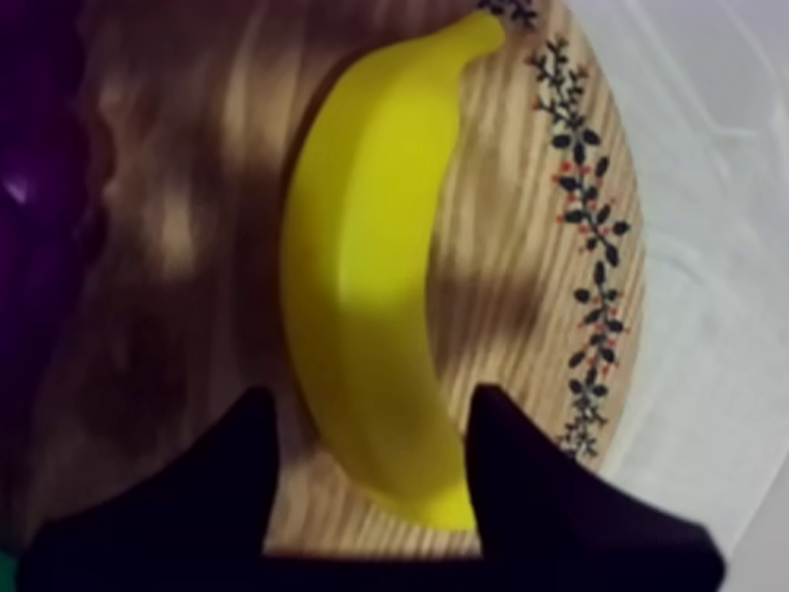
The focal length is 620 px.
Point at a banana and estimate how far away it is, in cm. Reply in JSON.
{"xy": [370, 268], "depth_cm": 12.7}
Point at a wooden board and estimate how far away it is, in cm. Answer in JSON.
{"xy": [189, 236], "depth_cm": 13.9}
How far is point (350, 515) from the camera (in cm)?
18.2
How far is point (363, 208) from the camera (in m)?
0.125
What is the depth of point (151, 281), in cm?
13.8
